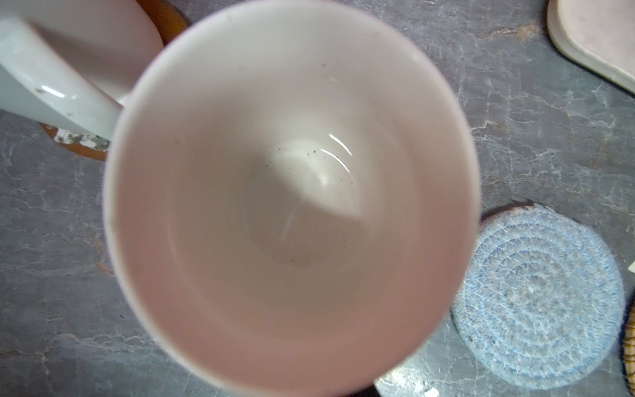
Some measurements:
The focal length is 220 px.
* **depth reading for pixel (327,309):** 8.0 cm
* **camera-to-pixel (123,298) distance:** 14.5 cm
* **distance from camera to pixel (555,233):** 14.5 cm
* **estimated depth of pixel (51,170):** 15.0 cm
